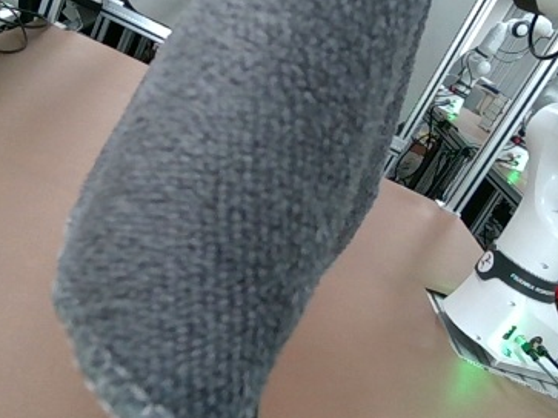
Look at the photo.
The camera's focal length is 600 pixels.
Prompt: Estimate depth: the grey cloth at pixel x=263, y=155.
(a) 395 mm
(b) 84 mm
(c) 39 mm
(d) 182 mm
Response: b

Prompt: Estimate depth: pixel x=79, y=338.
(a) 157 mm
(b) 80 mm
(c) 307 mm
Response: b

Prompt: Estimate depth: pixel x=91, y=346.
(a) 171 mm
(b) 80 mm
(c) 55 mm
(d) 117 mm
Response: b

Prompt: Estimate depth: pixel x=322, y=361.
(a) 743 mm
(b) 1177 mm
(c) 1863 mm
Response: a

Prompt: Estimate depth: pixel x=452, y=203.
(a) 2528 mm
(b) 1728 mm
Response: b

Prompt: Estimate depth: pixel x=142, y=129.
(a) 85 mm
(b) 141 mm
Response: a

